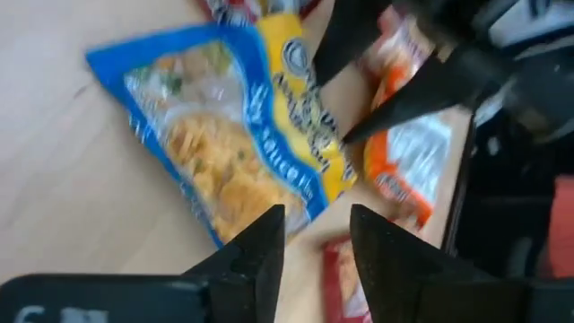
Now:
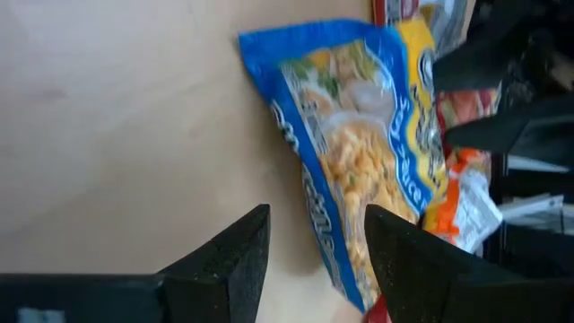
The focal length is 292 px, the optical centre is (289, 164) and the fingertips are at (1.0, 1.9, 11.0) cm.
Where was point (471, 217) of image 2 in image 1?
[412, 144]
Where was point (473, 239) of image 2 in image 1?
[422, 163]
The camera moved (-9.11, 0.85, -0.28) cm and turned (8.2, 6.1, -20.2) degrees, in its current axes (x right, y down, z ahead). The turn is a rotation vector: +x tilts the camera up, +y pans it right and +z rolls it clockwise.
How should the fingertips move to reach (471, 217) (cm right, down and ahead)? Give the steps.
In image 1: (412, 144)
Lens distortion: small
Corrected for the turn = (412, 144) rotated by (-8.2, -6.1, 20.2) degrees = (371, 222)
Disparity in x = 371 - 471 = -100 px
Pixels from centre = 371 - 289 = 82 px
Depth = (focal length * move right - pixels from centre * move ahead) / disparity = (292 * (-9.11) - 82 * (-0.28)) / (-100) = (-2660.12 - (-22.96)) / (-100) = -2637.16 / (-100) = 26.4 cm
Right of the camera: about 16.7 cm
Down from the camera: about 4.8 cm
Offset = (right, down, depth) - fingertips = (16.7, 4.8, 26.4) - (1.0, 1.9, 11.0) = (15.7, 2.9, 15.4) cm
Between the fingers? no
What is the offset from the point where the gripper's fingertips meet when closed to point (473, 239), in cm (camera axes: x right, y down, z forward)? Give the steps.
In image 1: (422, 163)
Lens distortion: small
Corrected for the turn = (422, 163) rotated by (-8.2, -6.1, 20.2) degrees = (374, 243)
Disparity in x = 374 - 473 = -99 px
Pixels from centre = 374 - 289 = 85 px
Depth = (focal length * move right - pixels from centre * move ahead) / disparity = (292 * (-9.11) - 85 * (-0.28)) / (-99) = (-2660.12 - (-23.8)) / (-99) = -2636.32 / (-99) = 26.6 cm
Right of the camera: about 17.0 cm
Down from the camera: about 6.9 cm
Offset = (right, down, depth) - fingertips = (17.0, 6.9, 26.6) - (1.0, 1.9, 11.0) = (16.0, 5.0, 15.6) cm
Between the fingers? no
